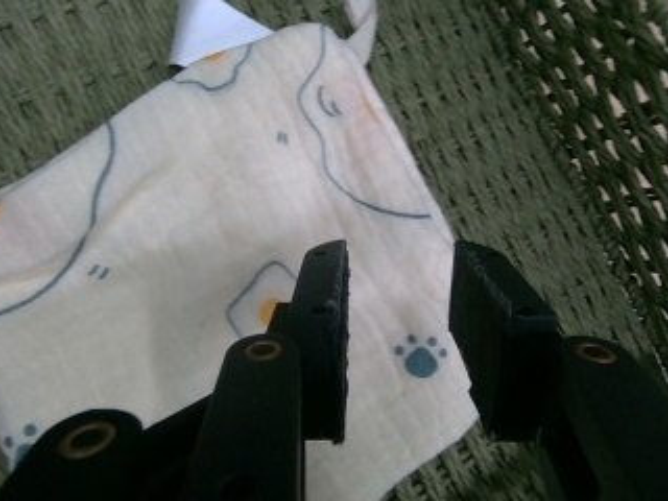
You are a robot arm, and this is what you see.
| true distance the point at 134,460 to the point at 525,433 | 62 millimetres |
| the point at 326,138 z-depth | 155 millimetres |
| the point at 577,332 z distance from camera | 182 millimetres |
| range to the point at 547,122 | 187 millimetres |
